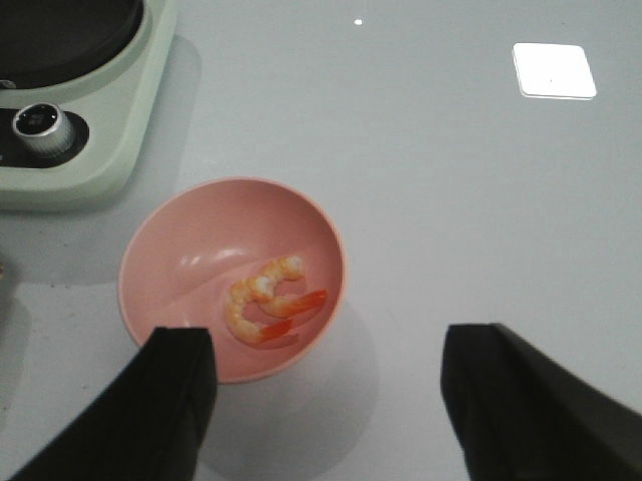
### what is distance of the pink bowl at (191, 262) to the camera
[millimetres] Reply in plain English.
Relative to the camera, the pink bowl at (191, 262) sits at a depth of 337 millimetres.

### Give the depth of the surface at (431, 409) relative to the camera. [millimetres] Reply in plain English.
Looking through the camera, the surface at (431, 409) is about 308 millimetres away.

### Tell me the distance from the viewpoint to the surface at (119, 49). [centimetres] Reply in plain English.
The depth of the surface at (119, 49) is 38.5 centimetres.

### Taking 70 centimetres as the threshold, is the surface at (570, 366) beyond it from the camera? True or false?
false

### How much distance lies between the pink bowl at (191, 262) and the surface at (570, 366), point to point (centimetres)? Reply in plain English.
A string stretched from the pink bowl at (191, 262) to the surface at (570, 366) would measure 25.8 centimetres.

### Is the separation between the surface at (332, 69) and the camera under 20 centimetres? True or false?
false

